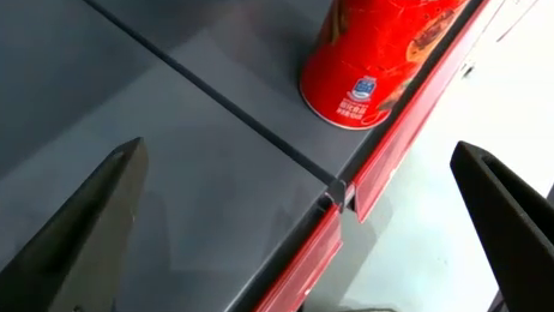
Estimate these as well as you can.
Depth ordering question: the surface at (196,177) in front of the surface at (198,83) relative to the camera? yes
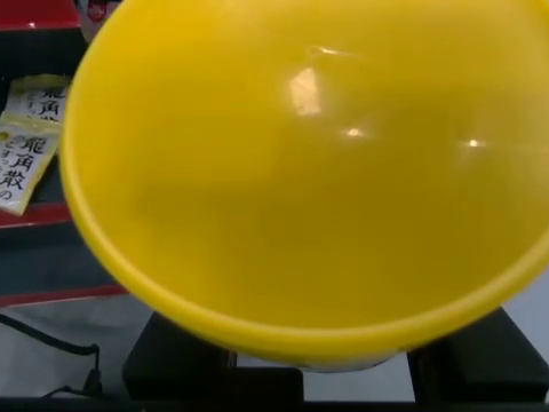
Depth ordering question: the surface at (29,212) in front of the surface at (73,268) relative to the camera? yes
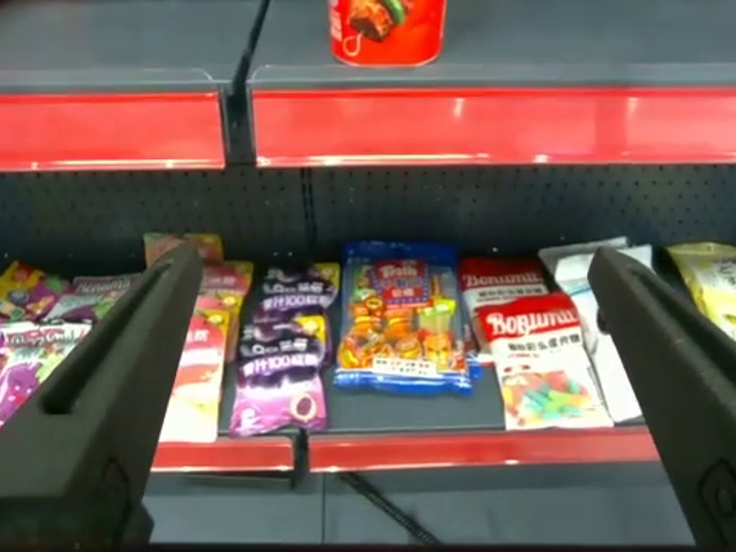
Depth ordering question: the surface at (331,446) in front of the surface at (381,109) relative to the camera? no
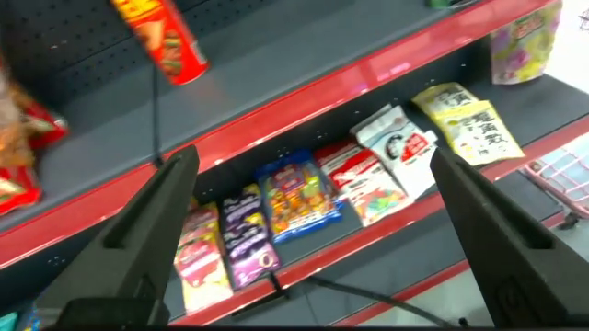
Depth ordering question: the surface at (316,230) in front of the surface at (242,73) relative to the camera? no
